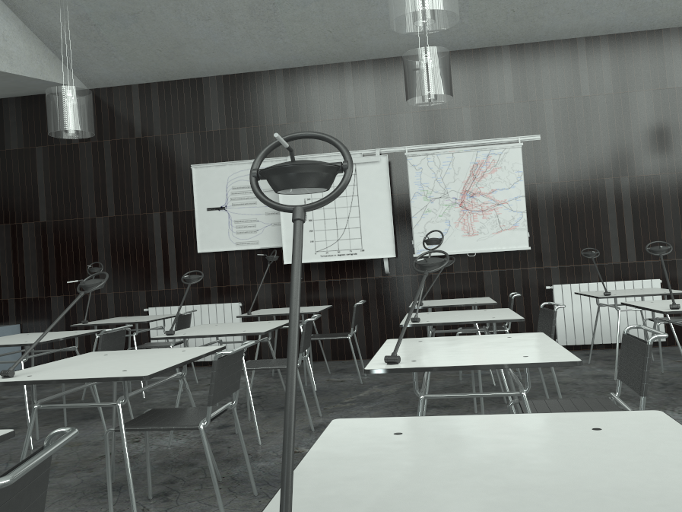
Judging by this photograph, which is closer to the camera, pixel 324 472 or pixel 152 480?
pixel 324 472

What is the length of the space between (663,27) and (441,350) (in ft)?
19.3

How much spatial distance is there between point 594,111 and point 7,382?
6244 millimetres

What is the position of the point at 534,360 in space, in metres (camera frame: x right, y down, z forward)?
(0.63, 0.34, 2.21)

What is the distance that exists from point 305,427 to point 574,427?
317cm

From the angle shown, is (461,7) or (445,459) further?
(461,7)

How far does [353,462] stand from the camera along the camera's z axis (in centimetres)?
118

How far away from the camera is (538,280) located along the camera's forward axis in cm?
702

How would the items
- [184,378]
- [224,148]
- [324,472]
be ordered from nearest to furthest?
1. [324,472]
2. [184,378]
3. [224,148]

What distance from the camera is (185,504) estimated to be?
3009mm

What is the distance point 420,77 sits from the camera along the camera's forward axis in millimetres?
5045

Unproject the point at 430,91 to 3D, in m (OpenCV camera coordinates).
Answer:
(0.67, -1.23, 5.02)

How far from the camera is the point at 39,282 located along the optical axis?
7.83 meters

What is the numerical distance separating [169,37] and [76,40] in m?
0.97

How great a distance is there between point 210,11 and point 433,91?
9.07 feet

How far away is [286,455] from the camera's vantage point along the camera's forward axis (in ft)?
2.56

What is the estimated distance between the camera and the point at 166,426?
2699 mm

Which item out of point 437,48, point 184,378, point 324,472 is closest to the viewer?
point 324,472

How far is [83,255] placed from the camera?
7759 mm

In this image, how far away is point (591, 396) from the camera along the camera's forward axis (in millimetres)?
4684

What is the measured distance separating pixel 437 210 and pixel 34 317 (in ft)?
15.7

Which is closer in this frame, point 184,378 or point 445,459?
point 445,459

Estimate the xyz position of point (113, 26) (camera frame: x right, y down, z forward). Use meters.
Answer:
(-2.28, -2.30, 6.75)
